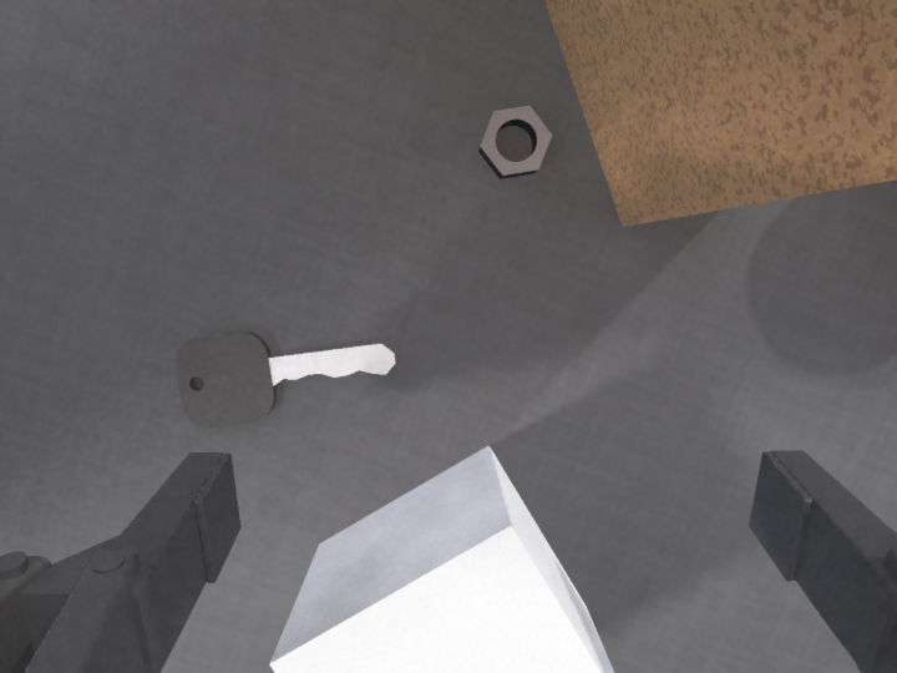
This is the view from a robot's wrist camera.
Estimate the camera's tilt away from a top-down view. 7 degrees
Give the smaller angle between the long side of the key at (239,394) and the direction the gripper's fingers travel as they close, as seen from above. 7 degrees
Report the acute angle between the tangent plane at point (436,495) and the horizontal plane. 90 degrees
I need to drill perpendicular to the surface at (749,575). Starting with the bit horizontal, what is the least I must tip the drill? 90 degrees
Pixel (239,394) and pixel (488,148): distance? 0.093 m
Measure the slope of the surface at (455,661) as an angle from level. 0 degrees
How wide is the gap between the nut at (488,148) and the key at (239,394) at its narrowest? 0.054 m
